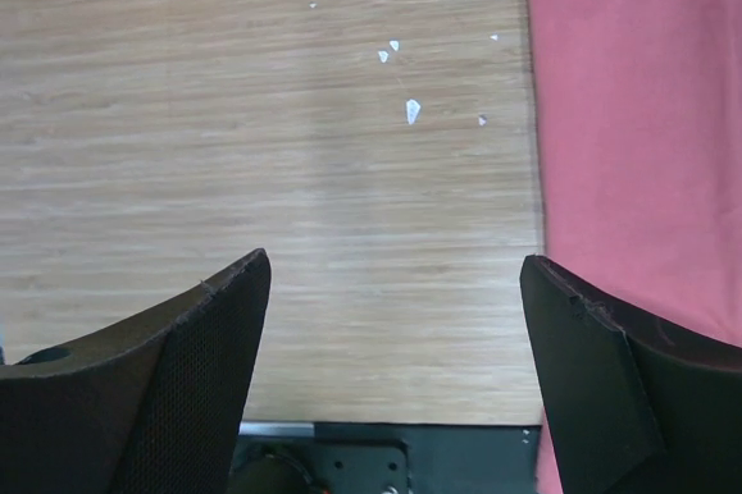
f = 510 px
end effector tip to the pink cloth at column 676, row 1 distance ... 11 in
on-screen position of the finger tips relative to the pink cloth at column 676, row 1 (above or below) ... below
